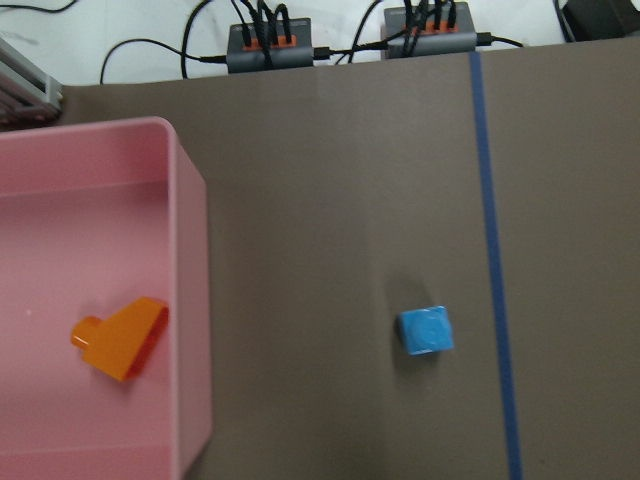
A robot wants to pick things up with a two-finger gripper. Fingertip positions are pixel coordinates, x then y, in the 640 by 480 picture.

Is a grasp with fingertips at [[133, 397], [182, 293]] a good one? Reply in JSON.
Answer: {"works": false, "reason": "blocked"}

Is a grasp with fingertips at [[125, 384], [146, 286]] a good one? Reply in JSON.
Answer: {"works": true}

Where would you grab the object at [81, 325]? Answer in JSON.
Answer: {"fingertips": [[124, 389], [128, 295]]}

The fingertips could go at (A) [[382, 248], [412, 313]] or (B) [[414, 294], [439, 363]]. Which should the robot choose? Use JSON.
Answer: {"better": "B", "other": "finger_hits_object"}

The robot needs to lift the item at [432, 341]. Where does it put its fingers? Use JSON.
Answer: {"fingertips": [[387, 336], [460, 324]]}

